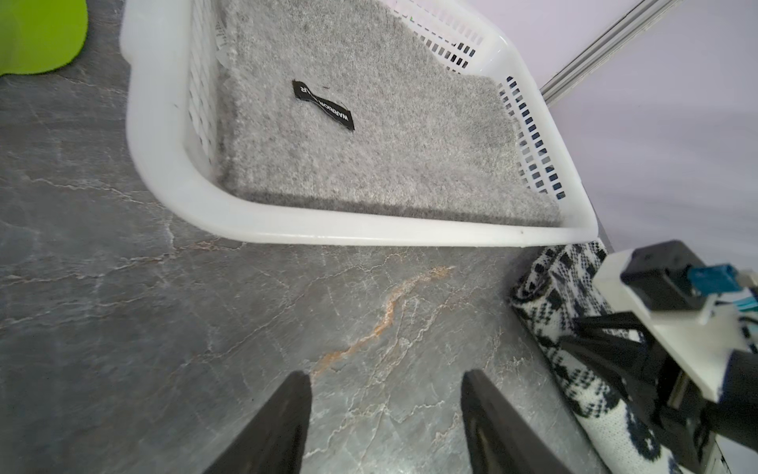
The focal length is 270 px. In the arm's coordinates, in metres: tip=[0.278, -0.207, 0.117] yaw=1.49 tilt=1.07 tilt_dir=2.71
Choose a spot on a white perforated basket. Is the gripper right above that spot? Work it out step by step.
White perforated basket: pixel (169, 46)
Where the gripper would land: (298, 386)
Offset right in the image ≈ -0.093 m
Offset up in the image ≈ 0.101 m
Image right, in the arm's axes = (cos(yaw), sin(yaw)) = (cos(1.49), sin(1.49)) = (0.081, 0.997)
Image up, in the arm's axes = (-sin(yaw), cos(yaw)) = (-0.997, 0.081)
Move = offset right * image right + offset up * image up = -0.093 * (0.081, 0.997) + 0.101 * (-0.997, 0.081) = (-0.108, -0.085) m
New position = tip + move = (0.278, -0.207) + (-0.108, -0.085) = (0.170, -0.292) m
Distance to move = sqrt((-0.108)^2 + (-0.085)^2) = 0.137 m
Lined up (within 0.02 m)? 0.137 >= 0.02, so no
